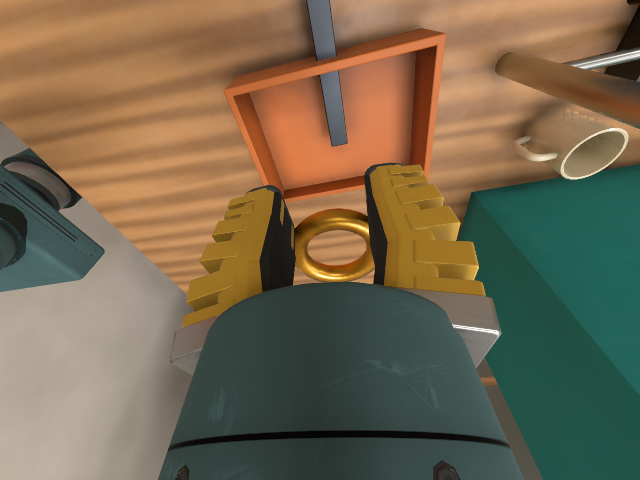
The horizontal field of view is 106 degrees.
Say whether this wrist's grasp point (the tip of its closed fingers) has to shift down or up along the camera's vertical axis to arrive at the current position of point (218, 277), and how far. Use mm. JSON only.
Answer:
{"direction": "down", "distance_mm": 24}

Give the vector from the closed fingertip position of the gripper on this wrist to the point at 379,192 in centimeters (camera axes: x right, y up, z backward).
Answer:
(2.0, 0.7, 2.3)

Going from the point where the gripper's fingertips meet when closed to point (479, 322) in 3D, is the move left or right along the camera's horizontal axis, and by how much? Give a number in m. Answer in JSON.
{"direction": "right", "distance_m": 0.030}

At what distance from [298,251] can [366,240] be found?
1.56 inches

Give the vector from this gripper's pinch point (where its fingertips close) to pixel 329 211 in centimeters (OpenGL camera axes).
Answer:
(0.2, 0.3, -0.9)

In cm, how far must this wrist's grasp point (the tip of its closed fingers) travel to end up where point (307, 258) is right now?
4.1

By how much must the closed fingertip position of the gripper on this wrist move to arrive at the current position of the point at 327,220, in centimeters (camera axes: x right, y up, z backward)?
(0.1, -0.2, -0.8)

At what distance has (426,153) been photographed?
0.377m

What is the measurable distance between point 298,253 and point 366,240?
0.040 metres

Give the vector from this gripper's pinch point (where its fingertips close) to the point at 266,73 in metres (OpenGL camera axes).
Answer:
(-0.078, 0.222, -0.219)

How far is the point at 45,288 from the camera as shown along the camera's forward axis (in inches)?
42.91

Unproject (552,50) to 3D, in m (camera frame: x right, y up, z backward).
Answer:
(0.349, 0.284, -0.360)

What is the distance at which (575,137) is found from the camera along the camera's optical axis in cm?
35.4

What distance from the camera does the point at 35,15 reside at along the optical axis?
329 millimetres

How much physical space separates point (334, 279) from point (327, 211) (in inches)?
2.06

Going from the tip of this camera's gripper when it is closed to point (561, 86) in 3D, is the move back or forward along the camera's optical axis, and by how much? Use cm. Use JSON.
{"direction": "forward", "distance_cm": 15.4}

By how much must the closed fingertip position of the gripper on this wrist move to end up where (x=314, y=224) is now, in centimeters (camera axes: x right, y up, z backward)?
(-0.6, -0.4, -1.0)

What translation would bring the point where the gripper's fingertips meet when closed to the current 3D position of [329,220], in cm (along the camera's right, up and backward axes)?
(0.2, -0.2, -0.8)

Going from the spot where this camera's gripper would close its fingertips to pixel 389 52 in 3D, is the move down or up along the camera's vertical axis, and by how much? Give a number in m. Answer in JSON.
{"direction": "up", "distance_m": 0.213}

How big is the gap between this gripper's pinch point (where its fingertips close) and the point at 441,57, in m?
0.309
